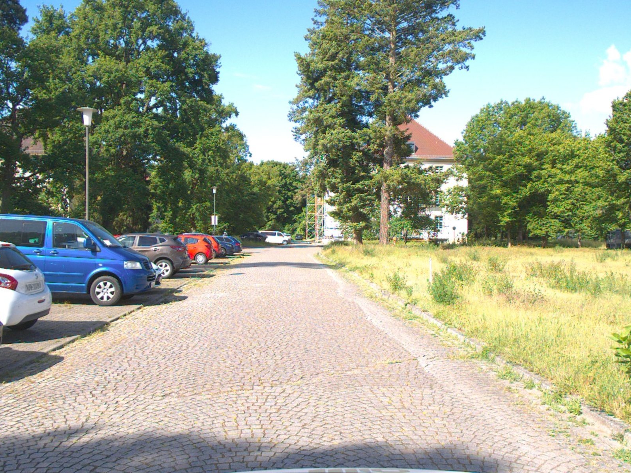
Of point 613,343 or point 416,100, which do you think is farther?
point 416,100

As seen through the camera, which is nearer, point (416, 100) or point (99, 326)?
point (99, 326)

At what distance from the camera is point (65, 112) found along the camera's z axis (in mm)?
51475

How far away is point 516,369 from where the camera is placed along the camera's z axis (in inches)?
295

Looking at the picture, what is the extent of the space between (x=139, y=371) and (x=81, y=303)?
8.61 m

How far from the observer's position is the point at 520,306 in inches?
471

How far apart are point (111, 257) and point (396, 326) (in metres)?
7.16

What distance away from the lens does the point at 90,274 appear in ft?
47.8

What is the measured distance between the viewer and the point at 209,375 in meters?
6.93

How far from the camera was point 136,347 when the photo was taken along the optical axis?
8.97 m

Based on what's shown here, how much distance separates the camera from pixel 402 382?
678 cm

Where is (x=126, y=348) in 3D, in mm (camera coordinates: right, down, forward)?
(-2630, 1484, 8920)

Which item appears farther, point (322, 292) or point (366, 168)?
point (366, 168)

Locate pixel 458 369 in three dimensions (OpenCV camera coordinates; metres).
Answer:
(1.69, 1.49, 7.47)

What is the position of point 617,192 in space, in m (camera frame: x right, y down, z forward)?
(21.90, -3.03, 45.78)

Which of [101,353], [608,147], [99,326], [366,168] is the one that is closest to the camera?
[101,353]

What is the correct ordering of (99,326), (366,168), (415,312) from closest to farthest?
(99,326), (415,312), (366,168)

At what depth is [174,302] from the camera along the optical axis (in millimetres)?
15488

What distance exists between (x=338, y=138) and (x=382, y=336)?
4583 cm

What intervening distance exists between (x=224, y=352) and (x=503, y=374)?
3.52m

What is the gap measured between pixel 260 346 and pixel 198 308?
17.0 feet

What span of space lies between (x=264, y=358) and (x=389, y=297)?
9235 millimetres

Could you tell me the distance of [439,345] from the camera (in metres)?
9.15
